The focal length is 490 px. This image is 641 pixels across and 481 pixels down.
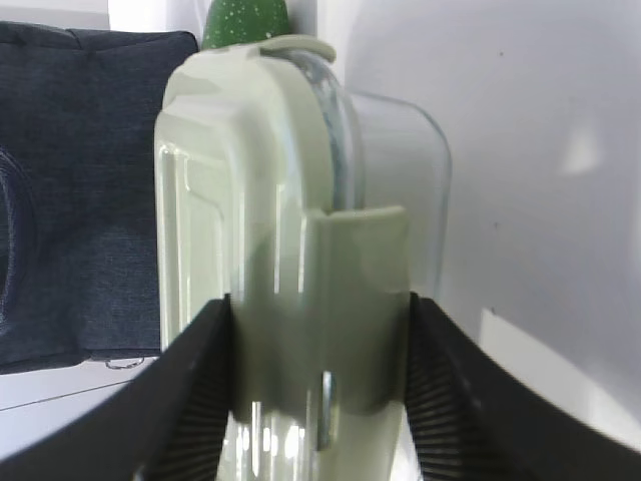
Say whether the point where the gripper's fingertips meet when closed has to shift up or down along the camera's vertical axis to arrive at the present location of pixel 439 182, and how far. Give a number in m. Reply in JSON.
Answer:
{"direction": "up", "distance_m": 0.036}

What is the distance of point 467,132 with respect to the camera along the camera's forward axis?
12.7 cm

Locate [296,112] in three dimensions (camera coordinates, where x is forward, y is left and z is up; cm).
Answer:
(8.9, 0.5, 2.0)

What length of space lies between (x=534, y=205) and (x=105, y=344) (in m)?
0.316

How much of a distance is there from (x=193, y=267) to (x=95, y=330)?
0.780 feet

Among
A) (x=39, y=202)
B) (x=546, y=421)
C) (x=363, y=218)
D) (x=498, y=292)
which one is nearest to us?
(x=546, y=421)

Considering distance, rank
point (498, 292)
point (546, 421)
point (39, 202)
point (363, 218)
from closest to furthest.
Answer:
point (546, 421), point (363, 218), point (498, 292), point (39, 202)

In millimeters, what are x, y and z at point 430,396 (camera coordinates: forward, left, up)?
(92, -20, -32)

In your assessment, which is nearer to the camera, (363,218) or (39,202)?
(363,218)

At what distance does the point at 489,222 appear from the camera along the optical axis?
124 millimetres

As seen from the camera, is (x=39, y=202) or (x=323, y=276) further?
(x=39, y=202)

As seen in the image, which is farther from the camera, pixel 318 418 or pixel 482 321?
pixel 482 321

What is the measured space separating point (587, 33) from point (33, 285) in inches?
11.97

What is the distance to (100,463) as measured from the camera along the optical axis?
0.058 meters

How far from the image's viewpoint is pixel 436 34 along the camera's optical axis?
13.3cm

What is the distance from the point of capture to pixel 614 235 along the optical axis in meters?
0.096

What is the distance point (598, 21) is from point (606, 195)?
0.109ft

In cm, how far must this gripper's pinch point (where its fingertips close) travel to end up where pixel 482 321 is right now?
4.4

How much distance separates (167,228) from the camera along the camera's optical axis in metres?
0.143

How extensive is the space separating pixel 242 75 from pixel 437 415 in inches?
2.98

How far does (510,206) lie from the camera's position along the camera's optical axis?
0.385ft

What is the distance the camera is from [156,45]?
0.333 m

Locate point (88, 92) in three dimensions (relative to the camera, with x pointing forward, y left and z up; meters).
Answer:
(0.307, 0.145, 0.080)

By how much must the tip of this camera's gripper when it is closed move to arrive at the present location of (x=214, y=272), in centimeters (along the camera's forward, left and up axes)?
(0.1, 2.6, 1.3)

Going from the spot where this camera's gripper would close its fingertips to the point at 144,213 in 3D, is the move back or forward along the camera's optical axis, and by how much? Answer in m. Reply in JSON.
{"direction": "forward", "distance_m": 0.197}

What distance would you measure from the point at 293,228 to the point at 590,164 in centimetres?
6.1

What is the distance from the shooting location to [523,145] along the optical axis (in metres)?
0.112
